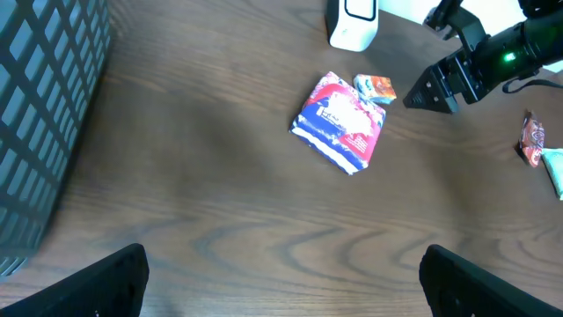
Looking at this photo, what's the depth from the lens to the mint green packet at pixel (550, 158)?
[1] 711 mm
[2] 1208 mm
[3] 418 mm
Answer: 1
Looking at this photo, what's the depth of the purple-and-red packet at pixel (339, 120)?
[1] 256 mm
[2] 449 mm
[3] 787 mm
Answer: 2
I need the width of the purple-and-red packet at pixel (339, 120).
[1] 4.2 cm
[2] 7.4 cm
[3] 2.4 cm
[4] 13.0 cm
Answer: 4
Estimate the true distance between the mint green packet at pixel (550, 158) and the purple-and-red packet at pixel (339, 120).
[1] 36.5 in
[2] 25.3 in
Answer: 2
